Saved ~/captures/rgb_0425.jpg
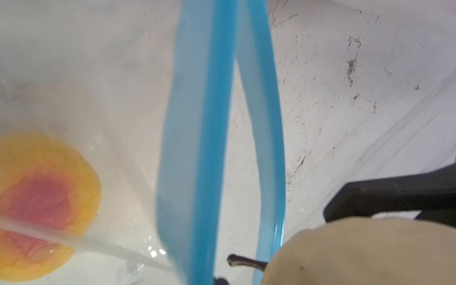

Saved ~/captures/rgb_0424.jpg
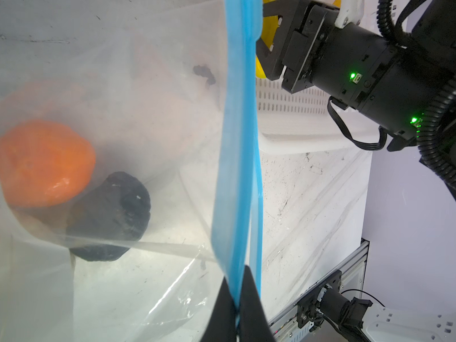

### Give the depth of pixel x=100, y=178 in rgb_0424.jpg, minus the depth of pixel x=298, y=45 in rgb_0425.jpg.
-3.4 inches.

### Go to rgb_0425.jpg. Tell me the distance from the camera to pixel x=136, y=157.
8.7 inches.

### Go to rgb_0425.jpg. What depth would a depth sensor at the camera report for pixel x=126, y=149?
8.5 inches.

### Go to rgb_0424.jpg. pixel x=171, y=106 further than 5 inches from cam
Yes.

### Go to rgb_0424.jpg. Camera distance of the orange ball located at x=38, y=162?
6.6 inches.

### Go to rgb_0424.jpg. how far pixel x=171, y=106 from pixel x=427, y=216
29.6 inches.

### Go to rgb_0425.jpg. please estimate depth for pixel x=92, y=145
7.9 inches.

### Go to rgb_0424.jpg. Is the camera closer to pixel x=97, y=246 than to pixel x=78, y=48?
No.

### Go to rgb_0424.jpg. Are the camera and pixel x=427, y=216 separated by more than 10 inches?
Yes.

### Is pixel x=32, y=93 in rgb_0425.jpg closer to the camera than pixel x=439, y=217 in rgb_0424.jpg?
Yes.

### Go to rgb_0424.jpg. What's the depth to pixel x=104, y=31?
7.1 inches.

